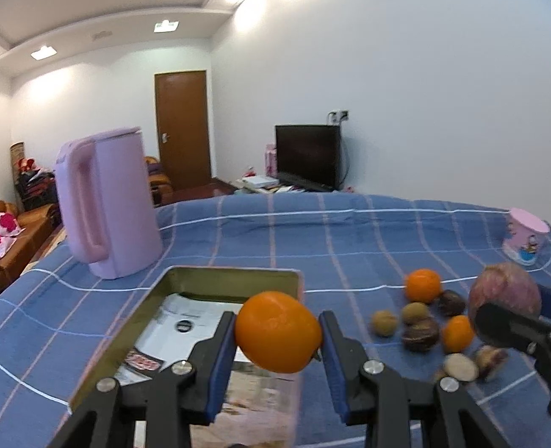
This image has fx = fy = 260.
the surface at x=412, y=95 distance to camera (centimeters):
116.1
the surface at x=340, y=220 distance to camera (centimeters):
42.9
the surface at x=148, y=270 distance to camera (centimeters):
35.5
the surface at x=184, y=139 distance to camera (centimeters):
397.4
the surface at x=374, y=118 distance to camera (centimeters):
144.3
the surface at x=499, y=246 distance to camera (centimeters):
39.3
